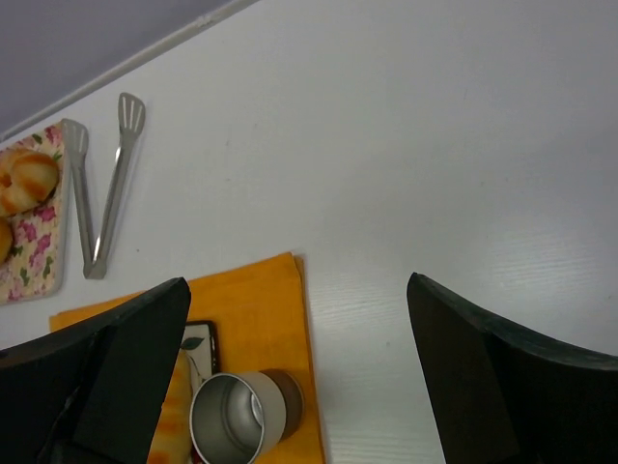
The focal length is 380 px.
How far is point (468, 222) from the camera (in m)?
0.34
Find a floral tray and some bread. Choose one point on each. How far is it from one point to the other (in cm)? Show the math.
Floral tray: pixel (31, 275), depth ≈ 61.6 cm
Bread: pixel (29, 173), depth ≈ 59.0 cm
Difference across the image ≈ 16.2 cm
Depth difference = 61.6 - 59.0 = 2.6 cm
Distance = √(difference across the image² + depth difference²) = √(16.2² + 2.6²) = 16.4 cm
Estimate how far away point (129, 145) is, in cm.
57.1
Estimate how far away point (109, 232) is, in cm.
55.3
